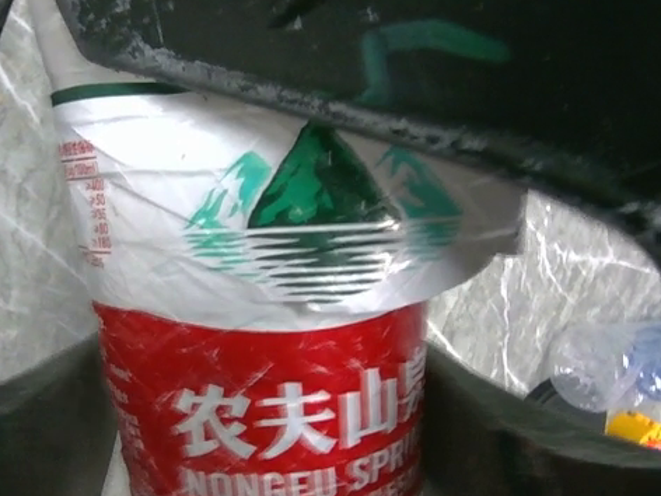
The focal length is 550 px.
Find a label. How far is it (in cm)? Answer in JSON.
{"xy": [270, 442], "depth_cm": 8.6}
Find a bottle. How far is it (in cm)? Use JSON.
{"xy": [607, 364], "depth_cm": 44.8}
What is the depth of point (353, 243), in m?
0.08
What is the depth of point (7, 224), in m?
0.26
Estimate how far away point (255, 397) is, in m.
0.08
